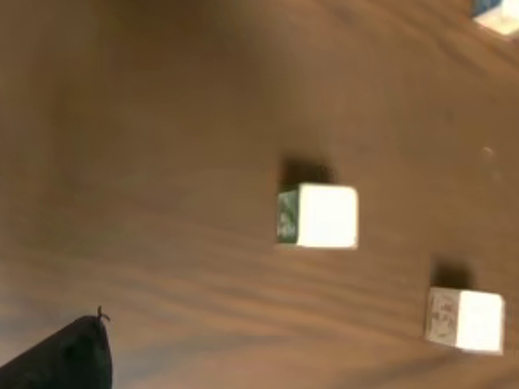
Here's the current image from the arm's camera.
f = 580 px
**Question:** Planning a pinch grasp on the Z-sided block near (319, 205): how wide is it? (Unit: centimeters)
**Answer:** I'd say 4.0 cm.

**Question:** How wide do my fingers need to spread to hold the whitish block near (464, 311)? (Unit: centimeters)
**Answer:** 3.0 cm

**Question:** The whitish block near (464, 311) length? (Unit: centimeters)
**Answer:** around 4.3 cm

